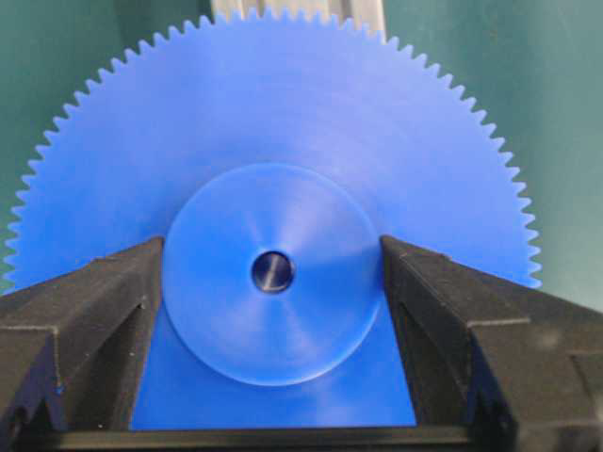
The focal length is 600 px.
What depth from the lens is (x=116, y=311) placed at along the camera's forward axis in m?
0.128

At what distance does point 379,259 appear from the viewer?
162mm

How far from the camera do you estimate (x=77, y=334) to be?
10.9 cm

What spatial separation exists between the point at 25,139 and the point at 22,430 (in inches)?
7.38

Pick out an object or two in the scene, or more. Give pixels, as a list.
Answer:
- gear (284, 141)

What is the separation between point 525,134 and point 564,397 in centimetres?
17.7

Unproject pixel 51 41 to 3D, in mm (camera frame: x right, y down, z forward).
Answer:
(-96, -72, 239)

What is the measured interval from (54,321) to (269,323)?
74 mm

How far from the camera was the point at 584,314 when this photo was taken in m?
0.099

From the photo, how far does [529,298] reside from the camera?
10.7 cm

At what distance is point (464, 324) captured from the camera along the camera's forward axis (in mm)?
98

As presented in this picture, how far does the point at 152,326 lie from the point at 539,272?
179mm

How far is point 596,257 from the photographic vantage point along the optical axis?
0.840 feet

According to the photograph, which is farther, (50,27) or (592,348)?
(50,27)

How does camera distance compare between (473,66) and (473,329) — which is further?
(473,66)

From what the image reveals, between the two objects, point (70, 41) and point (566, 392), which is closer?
point (566, 392)

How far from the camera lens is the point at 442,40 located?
0.760 feet

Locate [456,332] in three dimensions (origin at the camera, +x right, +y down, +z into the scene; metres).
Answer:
(0.029, 0.019, 0.103)
